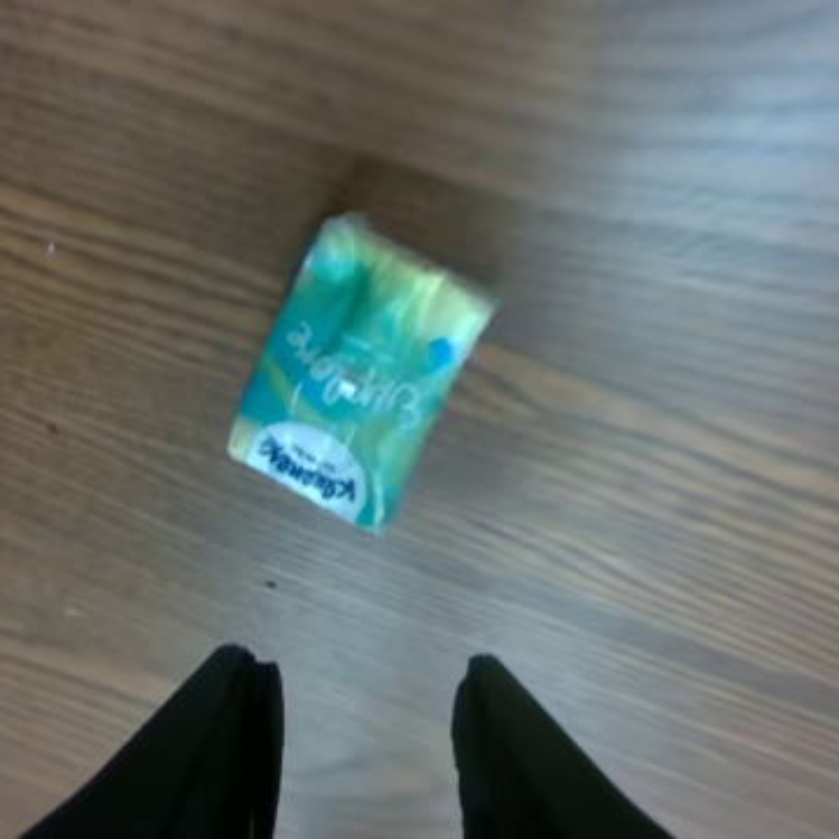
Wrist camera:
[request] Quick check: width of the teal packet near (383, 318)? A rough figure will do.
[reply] From the image, the width of the teal packet near (383, 318) is estimated at 5cm.
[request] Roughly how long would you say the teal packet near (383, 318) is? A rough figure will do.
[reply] In the real world, the longest dimension of the teal packet near (383, 318) is about 7cm.
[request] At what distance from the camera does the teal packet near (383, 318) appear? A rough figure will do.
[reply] Measured from the camera, the teal packet near (383, 318) is 19cm away.
